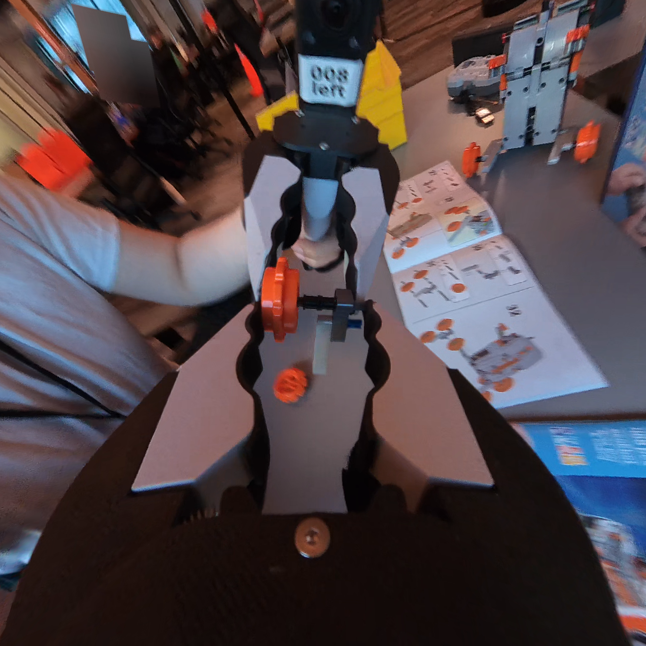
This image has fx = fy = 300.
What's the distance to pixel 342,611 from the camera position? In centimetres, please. Maybe 4.1 centimetres.
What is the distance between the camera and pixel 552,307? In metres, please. About 0.266 metres from the camera.
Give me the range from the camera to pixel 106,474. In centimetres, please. It's 6.2 centimetres away.
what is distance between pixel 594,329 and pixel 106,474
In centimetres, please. I'd say 32.2 centimetres.
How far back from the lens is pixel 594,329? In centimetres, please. Roughly 24.3 centimetres from the viewpoint.
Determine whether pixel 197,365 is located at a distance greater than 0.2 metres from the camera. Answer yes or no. no
